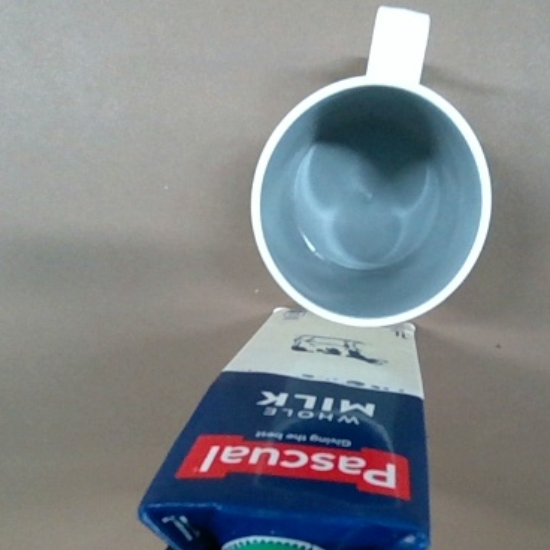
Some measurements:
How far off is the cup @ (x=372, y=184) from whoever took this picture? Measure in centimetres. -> 27.7 cm
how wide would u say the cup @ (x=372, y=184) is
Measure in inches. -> 3.0 in
